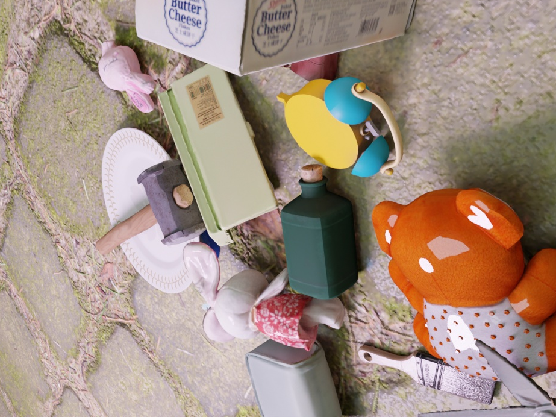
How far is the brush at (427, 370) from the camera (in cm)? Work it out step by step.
Edges: (363, 345), (492, 398)
Physical span across the view ≈ 14.3 cm
Span in pixels = √((492 − 363)² + (398 − 345)²) = 139 px
Focal length ≈ 550 px
Depth = focal length × physical span ÷ span in pixels = 550 × 14.3 ÷ 139 = 56.6 cm
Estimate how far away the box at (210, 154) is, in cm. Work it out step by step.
Edges: (189, 73), (247, 221)
Physical span across the view ≈ 17.9 cm
Span in pixels = √((247 − 189)² + (221 − 73)²) = 159 px
Depth = focal length × physical span ÷ span in pixels = 550 × 17.9 ÷ 159 = 61.9 cm
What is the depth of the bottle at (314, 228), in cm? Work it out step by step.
Edges: (309, 173), (324, 299)
Physical span across the view ≈ 13.0 cm
Span in pixels = √((324 − 309)² + (299 − 173)²) = 127 px
Depth = focal length × physical span ÷ span in pixels = 550 × 13.0 ÷ 127 = 56.3 cm
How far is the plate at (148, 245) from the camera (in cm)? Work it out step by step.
Edges: (120, 129), (176, 293)
Physical span across the view ≈ 24.7 cm
Span in pixels = √((176 − 120)² + (293 − 129)²) = 173 px
Depth = focal length × physical span ÷ span in pixels = 550 × 24.7 ÷ 173 = 78.5 cm
